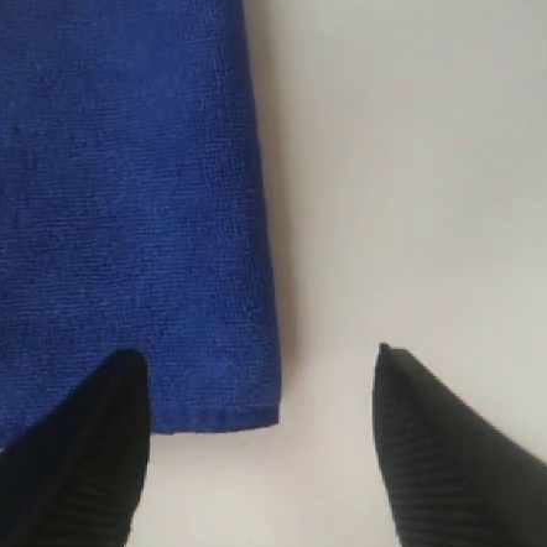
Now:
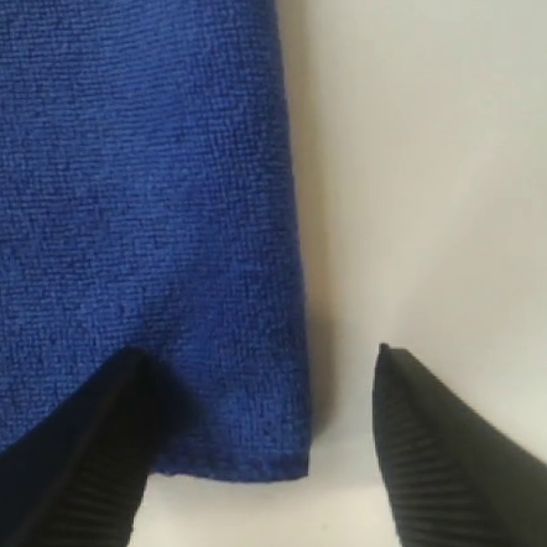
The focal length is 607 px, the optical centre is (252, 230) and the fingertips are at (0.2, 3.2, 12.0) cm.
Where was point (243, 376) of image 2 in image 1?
[232, 349]
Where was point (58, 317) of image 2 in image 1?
[86, 308]
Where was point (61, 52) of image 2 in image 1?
[89, 109]
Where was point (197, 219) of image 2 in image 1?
[192, 233]
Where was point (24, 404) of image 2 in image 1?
[59, 375]
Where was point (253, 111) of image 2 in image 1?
[235, 153]
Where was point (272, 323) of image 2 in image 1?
[253, 308]
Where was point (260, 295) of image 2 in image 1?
[243, 287]
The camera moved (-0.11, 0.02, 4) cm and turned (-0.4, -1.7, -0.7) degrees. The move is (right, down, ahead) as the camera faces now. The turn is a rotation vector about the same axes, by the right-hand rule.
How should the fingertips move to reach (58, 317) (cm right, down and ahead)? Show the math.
In image 1: (86, 308)
Lens distortion: small
Without the rotation = (86, 308) rotated by (0.4, 1.7, 0.7) degrees = (104, 301)
Parallax in x = 104 - 58 = 46 px
Pixels from centre = 104 - 252 = -148 px
Depth = (focal length × move right - pixels from centre × move ahead) / parallax = (607 × (-0.11) - (-148) × 4) / 46 = (-66.77 - (-592)) / 46 = 525.23 / 46 = 11.4 cm
Right of the camera = (x - centre x) × depth / focal length = (58 - 252) × 11.4 / 607 = -3.6 cm
Down from the camera = (y - centre y) × depth / focal length = (317 - 230) × 11.4 / 607 = 1.6 cm
From the fingertips = (right, down, depth) - fingertips = (-3.6, 1.6, 11.4) - (0.2, 3.2, 12.0) = (-3.8, -1.6, -0.6) cm
Between the fingers? maybe
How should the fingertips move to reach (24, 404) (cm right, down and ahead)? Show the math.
In image 1: (59, 375)
Lens distortion: small
Without the rotation = (59, 375) rotated by (0.4, 1.7, 0.7) degrees = (77, 367)
Parallax in x = 77 - 24 = 53 px
Pixels from centre = 77 - 252 = -175 px
Depth = (focal length × move right - pixels from centre × move ahead) / parallax = (607 × (-0.11) - (-175) × 4) / 53 = (-66.77 - (-700)) / 53 = 633.23 / 53 = 11.9 cm
Right of the camera = (x - centre x) × depth / focal length = (24 - 252) × 11.9 / 607 = -4.5 cm
Down from the camera = (y - centre y) × depth / focal length = (404 - 230) × 11.9 / 607 = 3.4 cm
From the fingertips = (right, down, depth) - fingertips = (-4.5, 3.4, 11.9) - (0.2, 3.2, 12.0) = (-4.7, 0.2, -0.1) cm
Between the fingers? maybe
